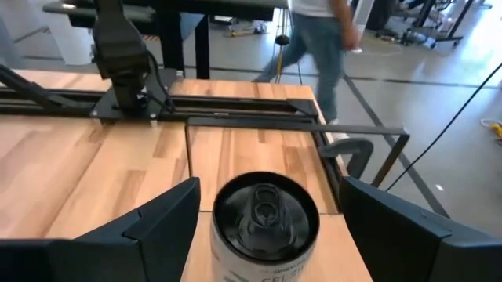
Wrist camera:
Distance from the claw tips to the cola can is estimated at 0.027 m.
